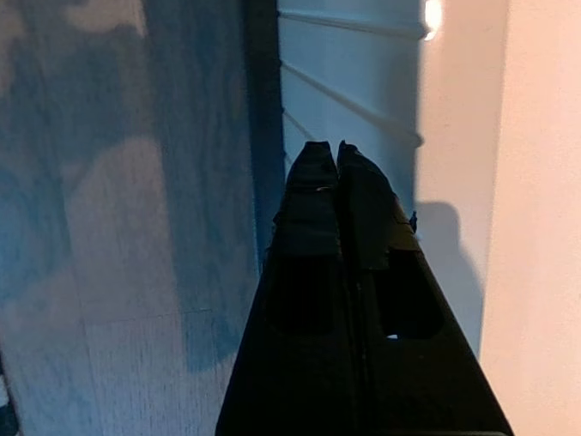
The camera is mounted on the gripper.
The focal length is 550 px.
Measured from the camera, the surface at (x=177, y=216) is 54.0 centimetres away.
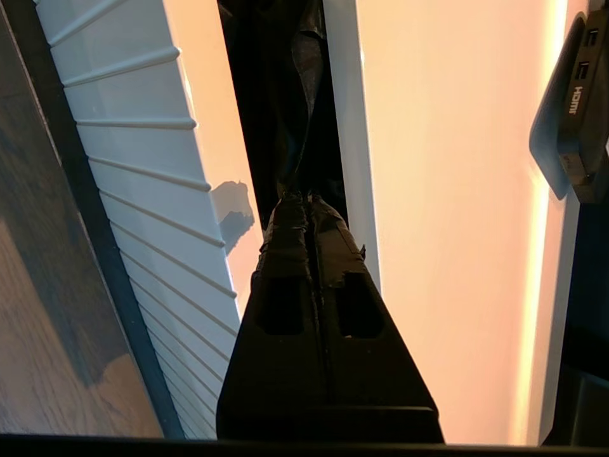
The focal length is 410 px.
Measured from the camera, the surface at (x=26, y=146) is 43.4 centimetres away.
